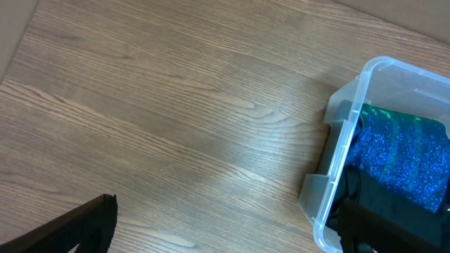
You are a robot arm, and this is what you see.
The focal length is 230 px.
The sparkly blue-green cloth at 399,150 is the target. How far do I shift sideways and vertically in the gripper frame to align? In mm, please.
The sideways and vertical offset from the gripper's axis to the sparkly blue-green cloth at 399,150 is 288 mm to the right and 129 mm down.
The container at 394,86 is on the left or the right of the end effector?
Looks like right.
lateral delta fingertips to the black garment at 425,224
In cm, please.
Roughly 31.1 cm to the right for the black garment at 425,224.
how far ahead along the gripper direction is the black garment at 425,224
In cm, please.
About 18.0 cm, forward only.
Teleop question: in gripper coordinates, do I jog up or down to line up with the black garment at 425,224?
To aim directly at the black garment at 425,224, the end effector must shift, in its own frame, down.
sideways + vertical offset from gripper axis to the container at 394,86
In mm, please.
Aligning the claw with the container at 394,86 in the gripper's own frame takes 265 mm to the right and 27 mm down.
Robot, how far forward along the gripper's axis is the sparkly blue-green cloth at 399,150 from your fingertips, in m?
The sparkly blue-green cloth at 399,150 is 0.252 m ahead.
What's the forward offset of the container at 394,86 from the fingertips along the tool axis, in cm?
Looks like 27.9 cm.
